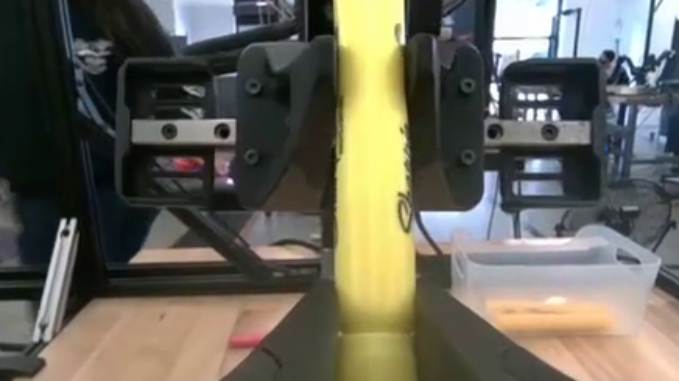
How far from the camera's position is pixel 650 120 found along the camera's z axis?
4083mm

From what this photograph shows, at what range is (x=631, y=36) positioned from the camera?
4.453m

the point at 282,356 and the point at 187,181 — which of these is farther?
the point at 187,181

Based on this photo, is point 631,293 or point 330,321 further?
point 631,293

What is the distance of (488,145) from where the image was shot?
19.4 centimetres

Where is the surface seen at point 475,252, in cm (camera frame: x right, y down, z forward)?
(15.7, 7.2, 58.4)

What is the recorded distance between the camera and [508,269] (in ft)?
1.692

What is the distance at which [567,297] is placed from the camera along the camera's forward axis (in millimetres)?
520

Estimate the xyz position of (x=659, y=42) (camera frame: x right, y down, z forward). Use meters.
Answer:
(2.688, -1.241, 4.364)

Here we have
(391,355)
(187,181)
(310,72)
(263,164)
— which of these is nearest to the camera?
(391,355)

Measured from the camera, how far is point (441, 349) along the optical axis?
77mm

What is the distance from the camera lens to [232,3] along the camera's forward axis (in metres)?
4.857

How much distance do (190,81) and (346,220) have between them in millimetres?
128

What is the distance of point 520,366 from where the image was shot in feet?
0.223

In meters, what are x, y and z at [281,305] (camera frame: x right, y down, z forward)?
(-0.071, 0.140, 0.603)

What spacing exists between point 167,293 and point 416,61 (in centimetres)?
58.6

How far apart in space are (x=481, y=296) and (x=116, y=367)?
1.235ft

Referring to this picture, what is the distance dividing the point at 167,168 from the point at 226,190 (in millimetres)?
25

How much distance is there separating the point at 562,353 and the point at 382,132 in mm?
464

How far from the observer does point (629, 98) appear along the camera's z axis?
4055 mm

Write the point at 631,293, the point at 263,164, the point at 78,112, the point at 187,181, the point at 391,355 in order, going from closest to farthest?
the point at 391,355, the point at 263,164, the point at 187,181, the point at 631,293, the point at 78,112

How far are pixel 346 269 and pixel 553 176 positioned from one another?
0.432ft
